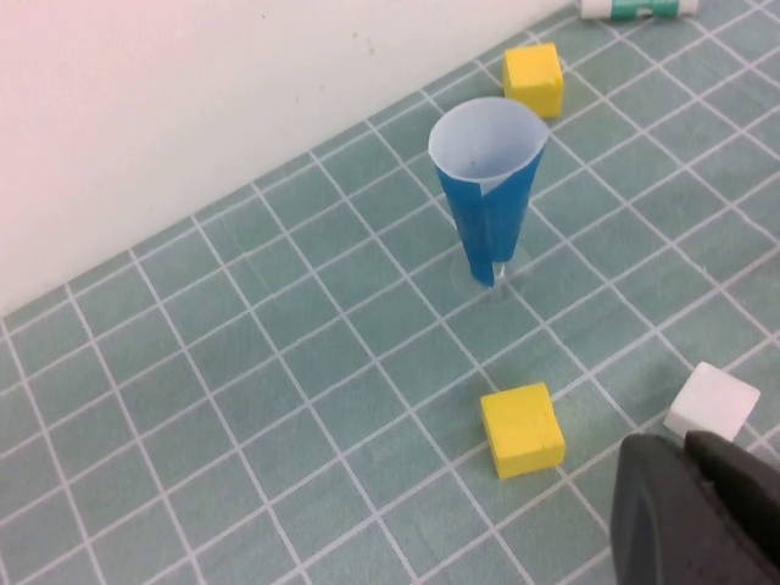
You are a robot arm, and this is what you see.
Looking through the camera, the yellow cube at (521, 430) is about 39.5 cm away.
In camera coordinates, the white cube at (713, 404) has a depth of 39.6 cm.
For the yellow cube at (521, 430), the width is 3.8 cm.
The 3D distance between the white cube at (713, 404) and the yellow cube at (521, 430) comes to 10.3 cm.
